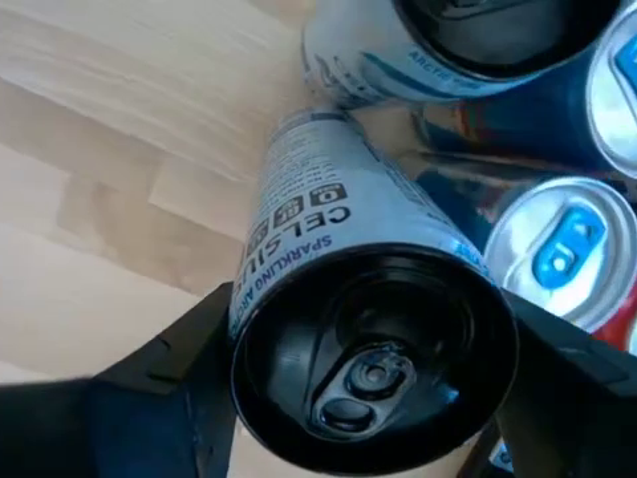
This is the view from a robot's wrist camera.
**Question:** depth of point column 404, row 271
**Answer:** 7.5 cm

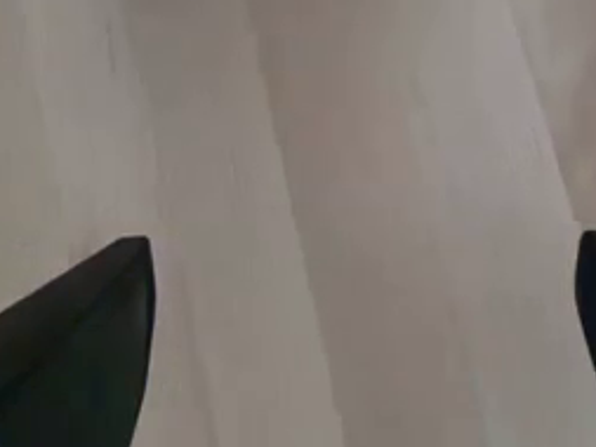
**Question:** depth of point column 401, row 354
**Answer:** 26.4 cm

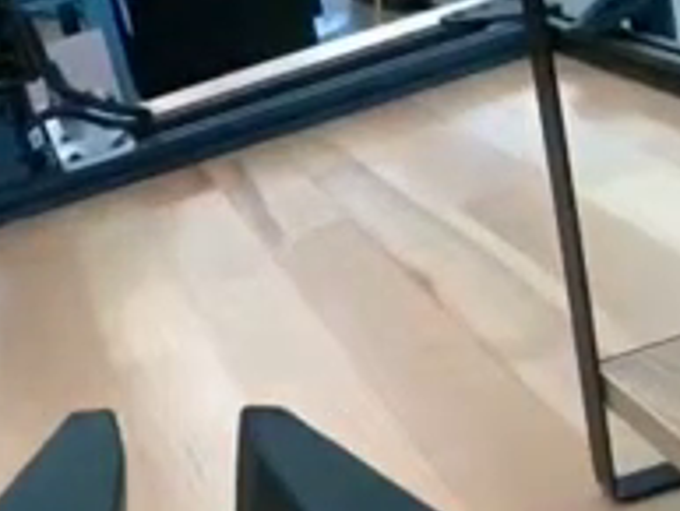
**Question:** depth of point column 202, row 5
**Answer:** 199.8 cm

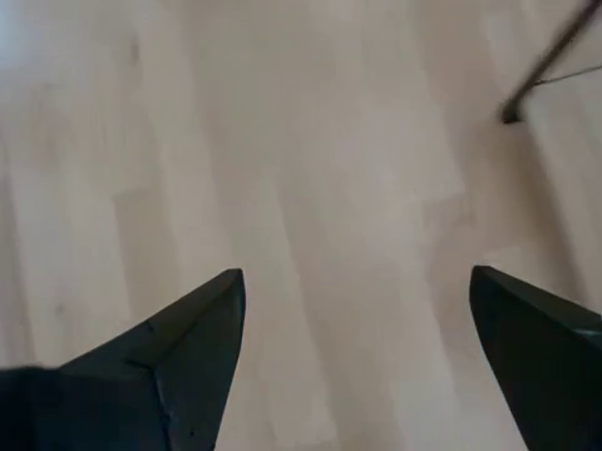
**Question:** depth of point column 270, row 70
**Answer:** 34.1 cm

